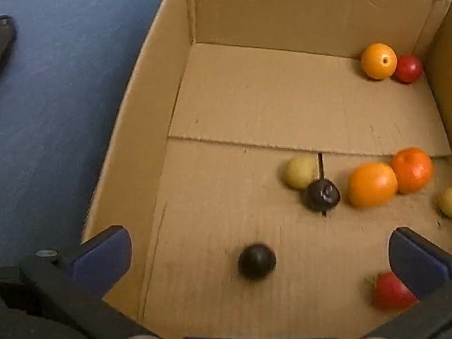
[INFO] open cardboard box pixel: (135, 125)
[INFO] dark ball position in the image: (256, 261)
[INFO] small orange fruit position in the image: (379, 62)
